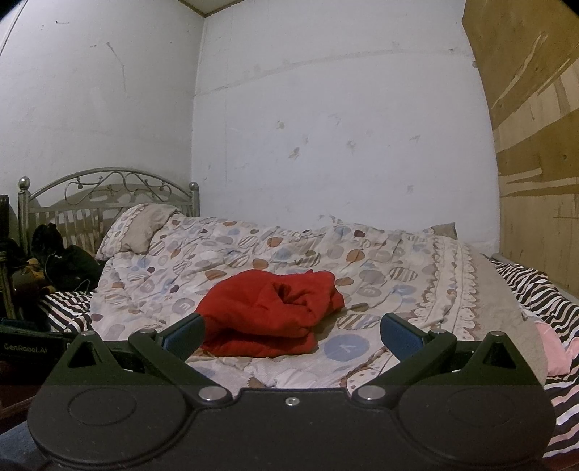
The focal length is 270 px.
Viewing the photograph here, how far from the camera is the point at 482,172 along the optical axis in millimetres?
1373

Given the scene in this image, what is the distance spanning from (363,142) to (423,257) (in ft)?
3.837

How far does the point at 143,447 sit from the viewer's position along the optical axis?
0.033 metres

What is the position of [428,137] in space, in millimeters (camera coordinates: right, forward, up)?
(876, 1491, 727)

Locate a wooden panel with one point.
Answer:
[536,145]

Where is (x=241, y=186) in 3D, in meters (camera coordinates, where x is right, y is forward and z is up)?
(-0.413, 2.078, 0.503)

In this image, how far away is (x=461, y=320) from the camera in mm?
379

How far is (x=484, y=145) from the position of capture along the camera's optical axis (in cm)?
133.4

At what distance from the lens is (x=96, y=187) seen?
4.453 feet

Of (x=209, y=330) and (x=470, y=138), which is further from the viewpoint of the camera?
(x=470, y=138)

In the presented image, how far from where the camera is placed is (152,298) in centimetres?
74.1

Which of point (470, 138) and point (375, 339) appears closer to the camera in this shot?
point (375, 339)

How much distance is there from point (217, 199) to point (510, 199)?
7.031ft

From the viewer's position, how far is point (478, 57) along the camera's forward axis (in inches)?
44.20

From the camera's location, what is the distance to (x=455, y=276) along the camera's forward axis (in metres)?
0.619

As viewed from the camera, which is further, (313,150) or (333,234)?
(313,150)

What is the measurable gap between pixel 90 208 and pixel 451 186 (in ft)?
7.503

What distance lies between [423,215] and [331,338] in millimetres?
1443
